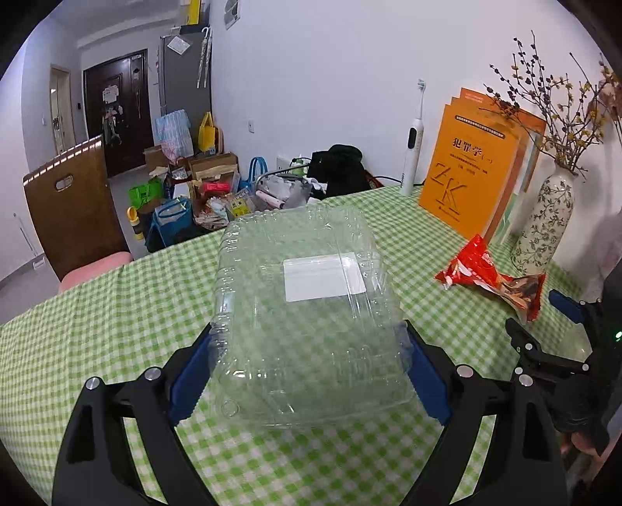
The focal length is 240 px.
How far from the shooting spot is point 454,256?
0.990 feet

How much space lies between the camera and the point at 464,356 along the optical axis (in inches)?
7.10

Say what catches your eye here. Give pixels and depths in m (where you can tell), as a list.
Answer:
- white wall [331, 77]: 0.644 m
- clear plastic box [308, 310]

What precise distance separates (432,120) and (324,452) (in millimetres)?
622

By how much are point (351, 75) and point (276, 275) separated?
2.456ft

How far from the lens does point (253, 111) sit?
1241 millimetres

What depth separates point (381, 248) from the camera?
308 millimetres

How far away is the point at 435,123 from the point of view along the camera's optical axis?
1.439 ft

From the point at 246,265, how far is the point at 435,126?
553 mm

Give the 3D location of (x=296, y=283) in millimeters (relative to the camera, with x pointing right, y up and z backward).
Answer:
(-6, -12, -112)

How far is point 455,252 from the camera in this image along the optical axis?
1.019ft

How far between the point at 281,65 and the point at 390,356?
1.197 meters

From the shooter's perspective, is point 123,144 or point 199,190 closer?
point 199,190

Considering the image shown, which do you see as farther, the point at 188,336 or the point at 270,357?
the point at 188,336

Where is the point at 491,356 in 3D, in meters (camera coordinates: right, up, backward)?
(0.186, -0.101, -0.176)

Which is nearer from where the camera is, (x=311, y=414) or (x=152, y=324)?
(x=311, y=414)

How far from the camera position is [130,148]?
9.338 ft

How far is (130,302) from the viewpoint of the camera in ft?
0.698
